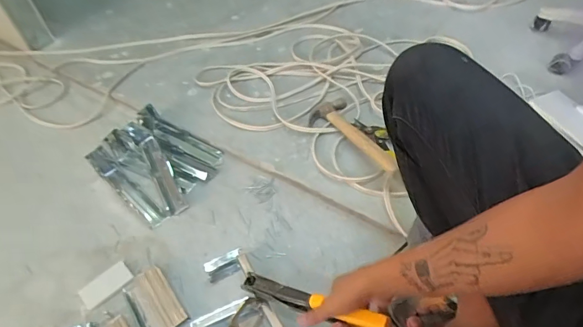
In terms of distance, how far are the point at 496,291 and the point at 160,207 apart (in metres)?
0.69

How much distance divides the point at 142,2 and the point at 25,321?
3.665ft

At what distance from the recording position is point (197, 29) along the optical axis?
138.9 cm

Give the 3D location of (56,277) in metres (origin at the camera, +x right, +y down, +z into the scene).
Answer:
(-0.471, 0.228, 0.749)

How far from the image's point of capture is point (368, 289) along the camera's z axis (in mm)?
481

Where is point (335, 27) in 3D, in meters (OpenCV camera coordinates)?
(0.148, -0.458, 1.255)

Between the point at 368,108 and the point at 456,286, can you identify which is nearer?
the point at 456,286

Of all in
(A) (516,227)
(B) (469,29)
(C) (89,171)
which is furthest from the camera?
(B) (469,29)

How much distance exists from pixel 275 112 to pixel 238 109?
0.341 ft

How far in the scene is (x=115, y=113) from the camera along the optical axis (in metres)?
1.04

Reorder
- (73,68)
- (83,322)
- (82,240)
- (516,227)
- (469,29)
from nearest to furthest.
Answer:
(516,227), (83,322), (82,240), (73,68), (469,29)

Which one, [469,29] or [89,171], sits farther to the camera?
[469,29]

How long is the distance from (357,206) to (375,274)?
0.36 metres

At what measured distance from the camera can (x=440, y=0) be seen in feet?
4.53

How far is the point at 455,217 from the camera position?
1.488 ft

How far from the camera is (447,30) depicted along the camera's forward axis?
1265mm

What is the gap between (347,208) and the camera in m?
0.84

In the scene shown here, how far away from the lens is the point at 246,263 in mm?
764

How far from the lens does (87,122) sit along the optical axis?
1.02 metres

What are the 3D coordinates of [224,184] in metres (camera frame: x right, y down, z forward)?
(-0.158, 0.049, 0.884)

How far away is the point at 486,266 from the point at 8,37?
57.06 inches

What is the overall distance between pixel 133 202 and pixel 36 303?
259mm

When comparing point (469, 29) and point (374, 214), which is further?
point (469, 29)
